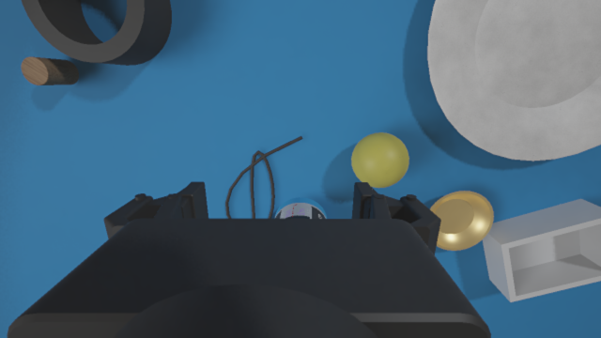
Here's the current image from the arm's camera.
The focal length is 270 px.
Which of the cylinder at pixel (x=49, y=71) and the tray at pixel (x=545, y=255) is the camera farther from?
1: the tray 2: the cylinder
1
Next, the distance between the tray at pixel (x=545, y=255) and the plate at pixel (x=519, y=74).
1: 39.6cm 2: 69.1cm 3: 120.6cm 4: 22.7cm
4
How far are the cylinder at pixel (x=49, y=71) and the ball at pixel (x=380, y=160) from each other?
1: 70.4cm 2: 32.2cm
2
Let me know the depth of the point at (x=561, y=39).
1: 10.2cm 2: 6.3cm 3: 16.4cm 4: 26.5cm
4
Is the camera more than 20cm away from the point at (x=542, y=56)?
1: Yes 2: No
1
Could you estimate how far the plate at pixel (x=519, y=74) is from the camera?
1: 27.6cm 2: 19.4cm 3: 9.6cm 4: 13.7cm
1
I'm trying to figure out if the ball at pixel (x=380, y=160) or the bowl at pixel (x=462, y=220) is closer to the camera. Which?
1: the ball 2: the bowl
1
How far would I have to move to get from the point at (x=542, y=56) to the bowl at pixel (x=462, y=220) in a straight line?
1: 28.6cm 2: 18.6cm
2
